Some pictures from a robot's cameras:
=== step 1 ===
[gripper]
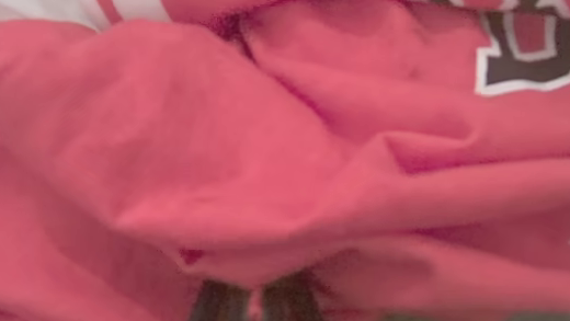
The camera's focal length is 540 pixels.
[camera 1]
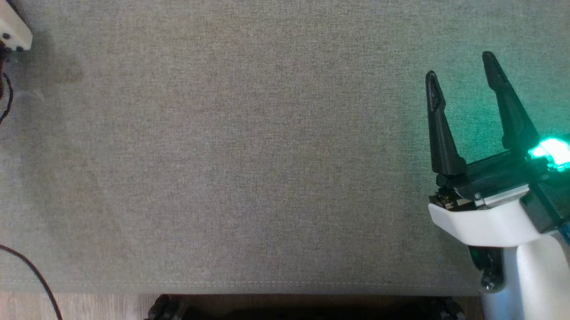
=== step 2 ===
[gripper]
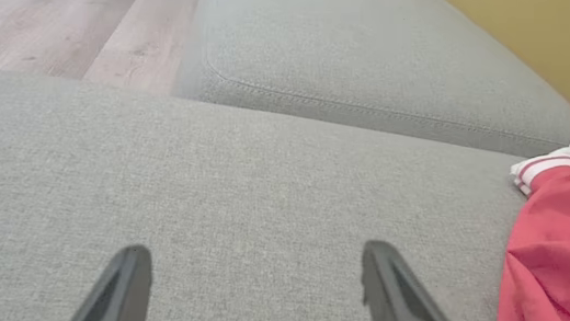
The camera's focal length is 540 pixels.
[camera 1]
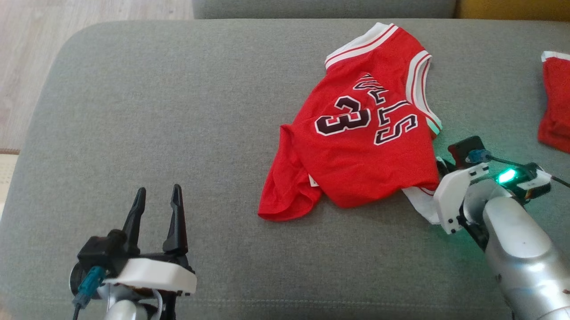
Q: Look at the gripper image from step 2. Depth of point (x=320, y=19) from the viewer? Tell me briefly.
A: About 785 mm from the camera.
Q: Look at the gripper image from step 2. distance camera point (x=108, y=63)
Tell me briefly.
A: That's 1425 mm.
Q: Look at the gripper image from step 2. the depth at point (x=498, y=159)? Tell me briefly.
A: About 466 mm.
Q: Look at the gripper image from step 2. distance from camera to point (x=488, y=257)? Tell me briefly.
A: The depth is 314 mm.
